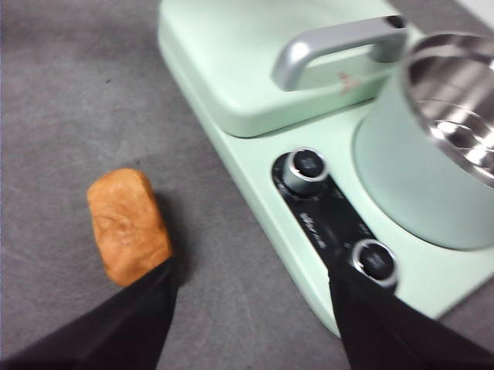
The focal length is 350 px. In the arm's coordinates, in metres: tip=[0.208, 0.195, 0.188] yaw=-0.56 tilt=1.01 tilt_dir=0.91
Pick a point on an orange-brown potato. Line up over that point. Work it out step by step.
Orange-brown potato: pixel (131, 235)
Spot straight below the gripper: (215, 356)
Error right in the picture ≈ -0.068 m
Error up in the picture ≈ 0.066 m
Picture right, in the arm's axes = (cos(yaw), sin(yaw)) = (cos(-0.56), sin(-0.56)) = (0.847, -0.531)
Picture up, in the arm's axes = (-sin(yaw), cos(yaw)) = (0.531, 0.847)
Move = error right × picture right + error up × picture up = -0.068 × (0.847, -0.531) + 0.066 × (0.531, 0.847) = (-0.023, 0.092) m
Target = tip + move = (0.208, 0.195) + (-0.023, 0.092) = (0.185, 0.287) m
Length of the move = √((-0.023)² + 0.092²) = 0.095 m
Lined up before the move (within 0.02 m)? 0.095 ≥ 0.02, so no
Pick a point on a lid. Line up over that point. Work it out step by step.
Lid: pixel (227, 44)
Spot straight below the gripper: (215, 356)
Error right in the picture ≈ -0.016 m (as if seen from straight overhead; perspective puts the point's pixel right of the landing spot)
Error up in the picture ≈ 0.229 m
Picture right, in the arm's axes = (cos(yaw), sin(yaw)) = (cos(-0.56), sin(-0.56)) = (0.847, -0.531)
Picture up, in the arm's axes = (-sin(yaw), cos(yaw)) = (0.531, 0.847)
Move = error right × picture right + error up × picture up = -0.016 × (0.847, -0.531) + 0.229 × (0.531, 0.847) = (0.108, 0.202) m
Target = tip + move = (0.208, 0.195) + (0.108, 0.202) = (0.316, 0.397) m
Length of the move = √(0.108² + 0.202²) = 0.229 m
Lined up before the move (within 0.02 m)? 0.229 ≥ 0.02, so no
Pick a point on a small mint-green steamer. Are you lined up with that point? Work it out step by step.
Small mint-green steamer: pixel (263, 104)
Spot straight below the gripper: (215, 356)
Error right in the picture ≈ 0.017 m
Error up in the picture ≈ 0.167 m
Picture right, in the arm's axes = (cos(yaw), sin(yaw)) = (cos(-0.56), sin(-0.56)) = (0.847, -0.531)
Picture up, in the arm's axes = (-sin(yaw), cos(yaw)) = (0.531, 0.847)
Move = error right × picture right + error up × picture up = 0.017 × (0.847, -0.531) + 0.167 × (0.531, 0.847) = (0.103, 0.132) m
Target = tip + move = (0.208, 0.195) + (0.103, 0.132) = (0.311, 0.327) m
Length of the move = √(0.103² + 0.132²) = 0.167 m
Lined up (within 0.02 m)? 0.167 ≥ 0.02, so no
